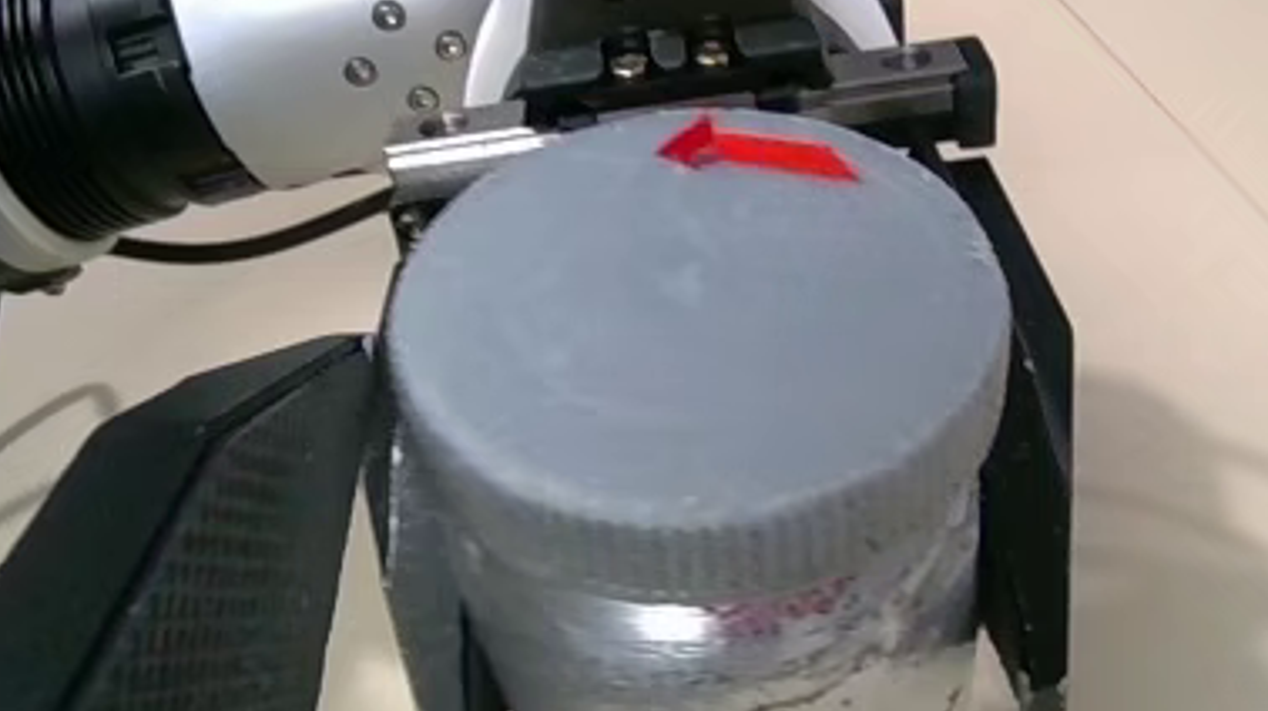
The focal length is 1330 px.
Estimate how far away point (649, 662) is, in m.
0.092
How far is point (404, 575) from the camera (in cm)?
11.0
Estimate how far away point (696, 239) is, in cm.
10.2
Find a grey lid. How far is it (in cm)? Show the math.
Position in the image: (696, 387)
Opposite edges: (390, 355), (1004, 355)
Size in pixels = 1004 - 390 = 614 px
Actual size ≈ 4.3 cm
Distance = focal length * actual size / size in pixels = 1330 * 4.3 / 614 = 9.3 cm
